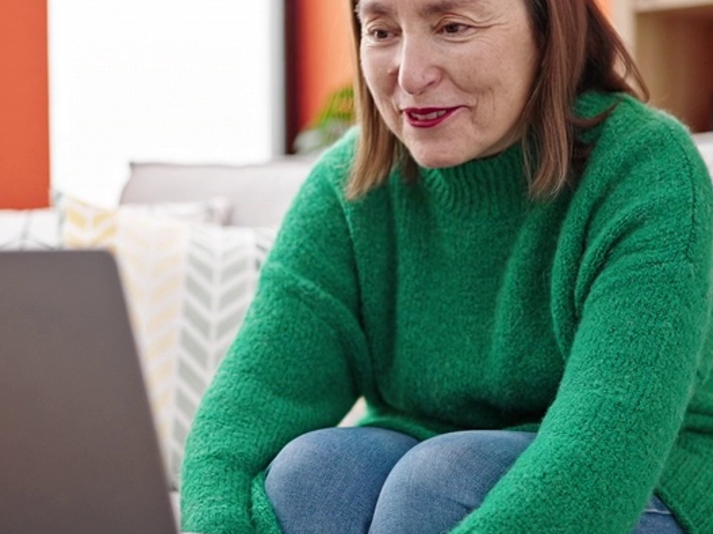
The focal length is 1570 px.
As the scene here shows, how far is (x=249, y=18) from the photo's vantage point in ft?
12.3

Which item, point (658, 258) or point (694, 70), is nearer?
point (658, 258)

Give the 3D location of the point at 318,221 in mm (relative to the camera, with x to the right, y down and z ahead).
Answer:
(-37, -45, 1524)

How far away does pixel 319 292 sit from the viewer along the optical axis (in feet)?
4.82

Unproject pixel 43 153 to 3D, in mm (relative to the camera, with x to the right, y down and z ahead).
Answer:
(-573, -209, 2860)

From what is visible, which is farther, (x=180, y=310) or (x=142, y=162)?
(x=142, y=162)

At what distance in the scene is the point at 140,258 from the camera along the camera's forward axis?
2.04m

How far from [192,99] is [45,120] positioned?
27.2 inches

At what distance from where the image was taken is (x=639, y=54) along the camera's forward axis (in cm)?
312

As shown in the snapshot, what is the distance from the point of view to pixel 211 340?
1998mm

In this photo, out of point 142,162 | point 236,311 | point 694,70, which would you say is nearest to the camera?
point 236,311

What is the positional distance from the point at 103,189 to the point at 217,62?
54 cm

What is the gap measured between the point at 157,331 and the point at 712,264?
0.88 metres

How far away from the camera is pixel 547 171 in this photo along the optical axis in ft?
4.50

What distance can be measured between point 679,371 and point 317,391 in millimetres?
392

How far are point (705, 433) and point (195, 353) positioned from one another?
78 centimetres

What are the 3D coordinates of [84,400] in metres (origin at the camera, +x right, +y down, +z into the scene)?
(-0.13, 0.06, 0.74)

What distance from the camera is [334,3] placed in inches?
149

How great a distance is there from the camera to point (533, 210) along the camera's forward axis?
4.60 ft

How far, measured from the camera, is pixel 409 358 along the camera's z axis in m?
1.46

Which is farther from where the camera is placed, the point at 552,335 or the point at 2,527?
the point at 552,335

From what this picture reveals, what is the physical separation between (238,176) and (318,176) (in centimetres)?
77

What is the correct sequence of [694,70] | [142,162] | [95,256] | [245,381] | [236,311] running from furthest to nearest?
[694,70], [142,162], [236,311], [245,381], [95,256]
